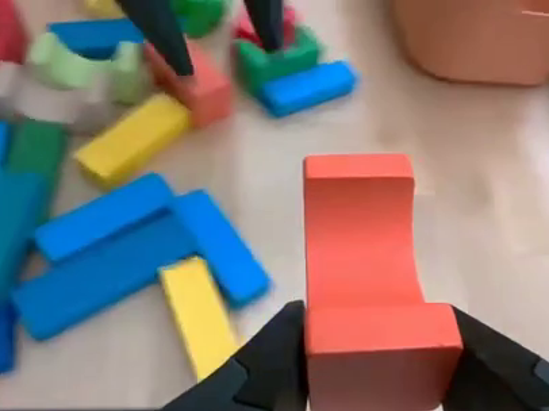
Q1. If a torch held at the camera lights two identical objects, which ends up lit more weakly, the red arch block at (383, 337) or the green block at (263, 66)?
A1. the green block

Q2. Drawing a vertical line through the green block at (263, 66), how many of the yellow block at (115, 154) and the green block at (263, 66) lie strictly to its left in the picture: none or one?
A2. one

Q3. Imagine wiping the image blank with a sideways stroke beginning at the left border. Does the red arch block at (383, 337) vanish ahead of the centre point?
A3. no

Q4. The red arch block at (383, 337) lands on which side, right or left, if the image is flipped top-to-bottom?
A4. right

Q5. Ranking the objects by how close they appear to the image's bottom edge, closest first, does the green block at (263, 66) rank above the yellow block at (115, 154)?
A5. no

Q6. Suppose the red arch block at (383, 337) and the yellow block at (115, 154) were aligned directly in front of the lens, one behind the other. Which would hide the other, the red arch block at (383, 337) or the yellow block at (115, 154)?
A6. the red arch block

